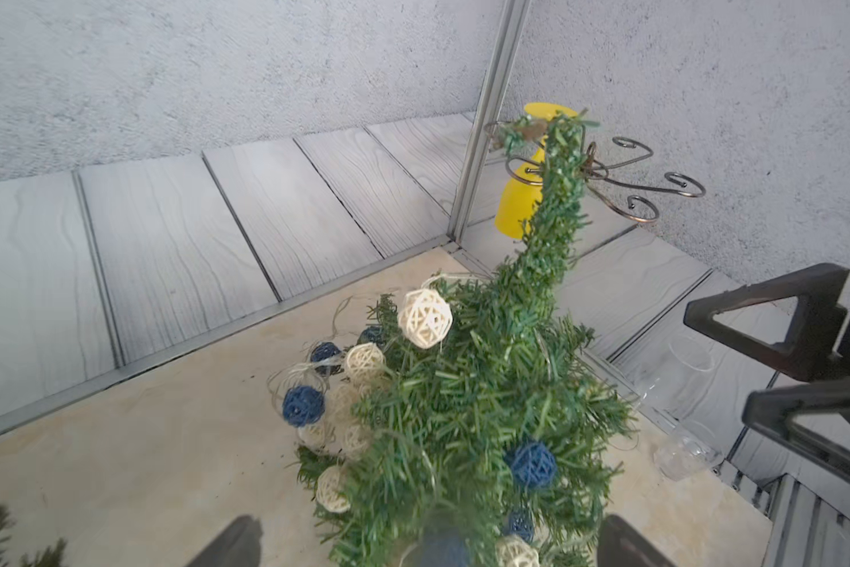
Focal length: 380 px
left or right for the blue ball @ [531, 459]
Answer in a sentence.

For alignment with the blue ball @ [531, 459], the direction of travel is right.

Measure the sideways offset of the white wicker ball @ [423, 313] from the jaws. Answer in a sentence.

The sideways correction needed to align the end effector with the white wicker ball @ [423, 313] is 0.4 centimetres right.

What's the depth of the blue ball @ [531, 459] in this frame? Answer in a sentence.

Relative to the camera, the blue ball @ [531, 459] sits at a depth of 20.7 centimetres.

